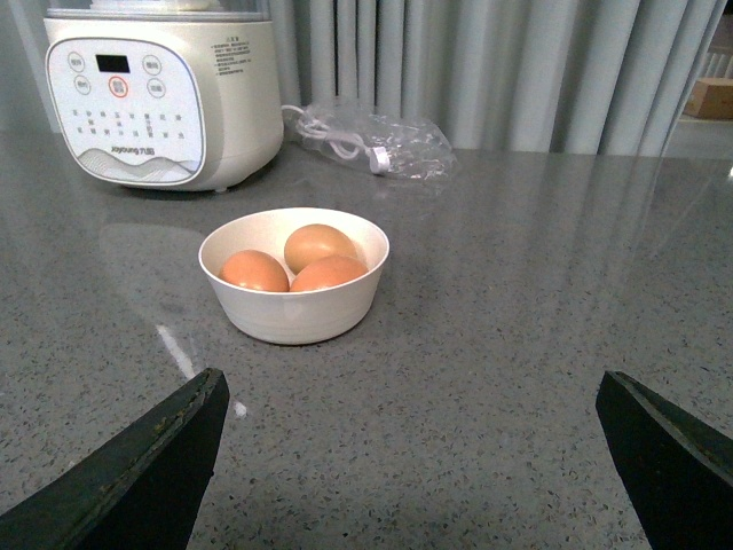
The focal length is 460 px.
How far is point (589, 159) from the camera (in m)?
0.645
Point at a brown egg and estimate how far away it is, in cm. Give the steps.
Position in the image: (253, 269)
Edge pixels: (224, 262), (288, 278)
Size in the image = √((288 - 224)² + (278 - 262)²) = 66 px
Real size ≈ 4.1 cm
Depth = focal length × real size / size in the image = 460 × 4.1 / 66 = 28.6 cm
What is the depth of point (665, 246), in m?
0.407
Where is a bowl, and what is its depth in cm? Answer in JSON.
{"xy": [278, 317], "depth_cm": 25.5}
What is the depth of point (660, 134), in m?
0.659
